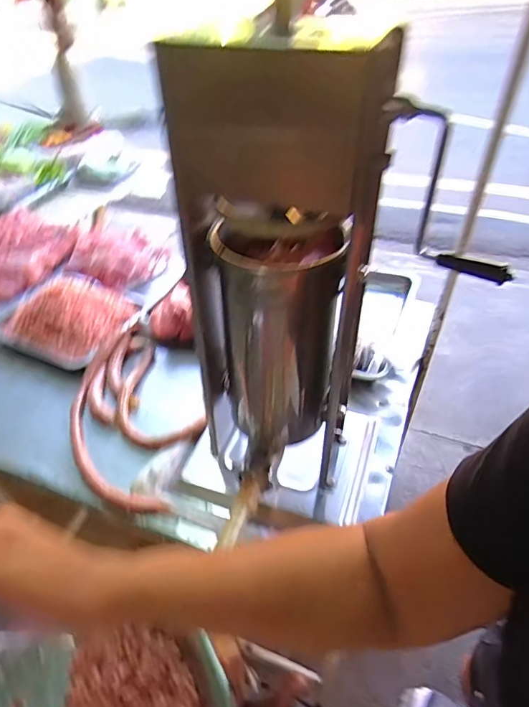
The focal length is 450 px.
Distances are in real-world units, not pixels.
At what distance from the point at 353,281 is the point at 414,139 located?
0.153 m

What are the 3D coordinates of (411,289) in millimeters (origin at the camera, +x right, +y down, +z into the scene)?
(344, -149, 1052)

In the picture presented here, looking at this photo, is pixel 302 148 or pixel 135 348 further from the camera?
pixel 135 348

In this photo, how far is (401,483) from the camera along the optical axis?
1.488 meters

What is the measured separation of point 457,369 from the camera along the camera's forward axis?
1.915 meters

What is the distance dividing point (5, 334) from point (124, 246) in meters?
0.391

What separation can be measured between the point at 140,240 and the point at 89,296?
24.5cm

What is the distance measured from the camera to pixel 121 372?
36.35 inches

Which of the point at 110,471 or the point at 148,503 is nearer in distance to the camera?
the point at 148,503

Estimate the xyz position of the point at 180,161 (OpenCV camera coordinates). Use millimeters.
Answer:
(-84, -190, 454)

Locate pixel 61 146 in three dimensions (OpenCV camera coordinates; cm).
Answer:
(-76.8, -78.1, 173.4)

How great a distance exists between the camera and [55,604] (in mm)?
255

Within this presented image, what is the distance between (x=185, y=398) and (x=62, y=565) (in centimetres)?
68.7

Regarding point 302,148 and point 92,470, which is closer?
point 302,148

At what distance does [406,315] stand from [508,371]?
39.38 inches

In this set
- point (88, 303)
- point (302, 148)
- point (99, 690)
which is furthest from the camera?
point (88, 303)

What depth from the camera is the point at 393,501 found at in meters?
1.453

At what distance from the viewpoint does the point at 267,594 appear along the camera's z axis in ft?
1.051

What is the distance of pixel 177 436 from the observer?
2.575 feet

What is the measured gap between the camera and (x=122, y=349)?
0.961m

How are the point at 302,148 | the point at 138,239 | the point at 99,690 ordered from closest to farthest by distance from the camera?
1. the point at 302,148
2. the point at 99,690
3. the point at 138,239

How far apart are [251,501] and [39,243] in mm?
1058

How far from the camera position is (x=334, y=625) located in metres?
0.331
